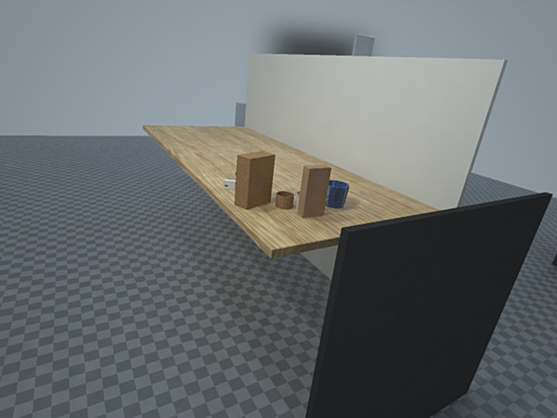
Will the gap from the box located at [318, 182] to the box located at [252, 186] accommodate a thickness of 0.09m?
Yes
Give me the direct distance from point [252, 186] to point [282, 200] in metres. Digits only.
0.12
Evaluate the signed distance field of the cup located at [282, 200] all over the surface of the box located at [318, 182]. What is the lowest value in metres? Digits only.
0.04
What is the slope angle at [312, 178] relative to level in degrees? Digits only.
90
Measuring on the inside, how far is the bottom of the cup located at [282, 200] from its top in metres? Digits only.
0.04
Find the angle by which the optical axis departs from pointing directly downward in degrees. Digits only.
68
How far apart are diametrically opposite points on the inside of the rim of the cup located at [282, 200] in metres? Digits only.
0.06
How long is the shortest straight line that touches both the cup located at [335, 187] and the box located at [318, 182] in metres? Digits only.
0.07
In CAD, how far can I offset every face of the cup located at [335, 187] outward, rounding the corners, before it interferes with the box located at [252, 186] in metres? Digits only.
0.19
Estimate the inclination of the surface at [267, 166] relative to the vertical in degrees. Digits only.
0
